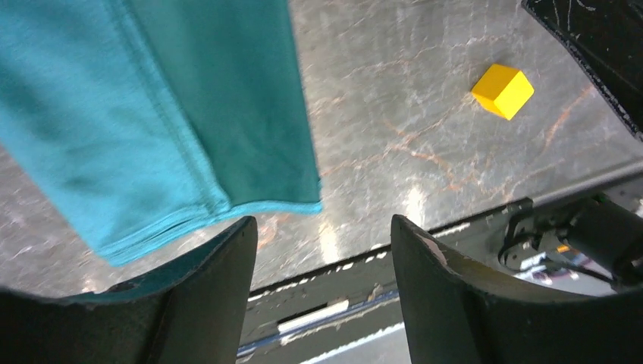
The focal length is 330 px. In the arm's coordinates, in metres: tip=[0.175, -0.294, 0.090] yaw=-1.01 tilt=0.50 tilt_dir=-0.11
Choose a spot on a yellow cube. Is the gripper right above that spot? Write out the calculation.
Yellow cube: pixel (503, 90)
Spot straight below the gripper: (284, 157)
Error right in the picture ≈ 0.148 m
Error up in the picture ≈ 0.036 m
Picture right, in the arm's axes = (cos(yaw), sin(yaw)) = (cos(-1.01), sin(-1.01)) = (0.532, -0.847)
Picture up, in the arm's axes = (-sin(yaw), cos(yaw)) = (0.847, 0.532)
Move = error right × picture right + error up × picture up = 0.148 × (0.532, -0.847) + 0.036 × (0.847, 0.532) = (0.109, -0.106) m
Target = tip + move = (0.175, -0.294) + (0.109, -0.106) = (0.284, -0.400) m
Distance to move = √(0.109² + (-0.106)²) = 0.152 m
Lined up (within 0.02 m)? 0.152 ≥ 0.02, so no
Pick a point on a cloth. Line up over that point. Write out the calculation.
Cloth: pixel (155, 133)
Spot straight below the gripper: (284, 157)
Error right in the picture ≈ -0.072 m
Error up in the picture ≈ 0.025 m
Picture right, in the arm's axes = (cos(yaw), sin(yaw)) = (cos(-1.01), sin(-1.01)) = (0.532, -0.847)
Picture up, in the arm's axes = (-sin(yaw), cos(yaw)) = (0.847, 0.532)
Move = error right × picture right + error up × picture up = -0.072 × (0.532, -0.847) + 0.025 × (0.847, 0.532) = (-0.017, 0.074) m
Target = tip + move = (0.175, -0.294) + (-0.017, 0.074) = (0.158, -0.220) m
Distance to move = √((-0.017)² + 0.074²) = 0.076 m
Lined up before the move (within 0.02 m)? 0.076 ≥ 0.02, so no
